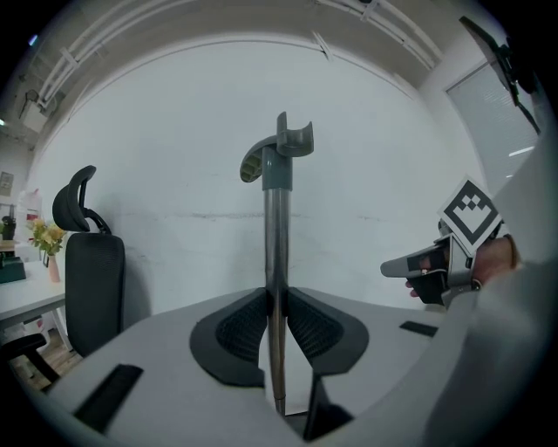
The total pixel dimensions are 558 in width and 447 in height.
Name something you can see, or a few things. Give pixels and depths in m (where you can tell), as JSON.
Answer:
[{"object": "grey plastic grip", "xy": [282, 155]}, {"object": "dustpan handle", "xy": [275, 235], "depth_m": 0.088}]

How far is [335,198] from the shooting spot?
1.116 ft

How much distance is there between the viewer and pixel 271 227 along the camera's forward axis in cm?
8.8

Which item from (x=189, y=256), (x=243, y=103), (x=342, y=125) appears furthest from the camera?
(x=342, y=125)

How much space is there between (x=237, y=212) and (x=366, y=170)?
41.6 cm

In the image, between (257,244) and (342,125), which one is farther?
(342,125)

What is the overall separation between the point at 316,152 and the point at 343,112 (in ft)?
0.83

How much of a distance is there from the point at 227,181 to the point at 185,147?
17.0cm

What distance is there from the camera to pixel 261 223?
0.31 meters

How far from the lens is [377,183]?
0.37 metres

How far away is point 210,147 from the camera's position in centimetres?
29.9

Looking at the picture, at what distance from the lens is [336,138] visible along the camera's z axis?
0.36 meters

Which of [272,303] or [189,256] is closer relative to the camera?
[272,303]

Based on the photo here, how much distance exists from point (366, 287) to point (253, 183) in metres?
0.45

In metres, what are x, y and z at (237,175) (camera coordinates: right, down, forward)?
(-0.101, -0.121, 0.306)

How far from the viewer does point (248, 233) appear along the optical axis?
303 mm

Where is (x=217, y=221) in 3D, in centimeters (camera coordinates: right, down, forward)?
(-14.4, -0.7, 29.4)

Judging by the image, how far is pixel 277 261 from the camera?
0.291ft
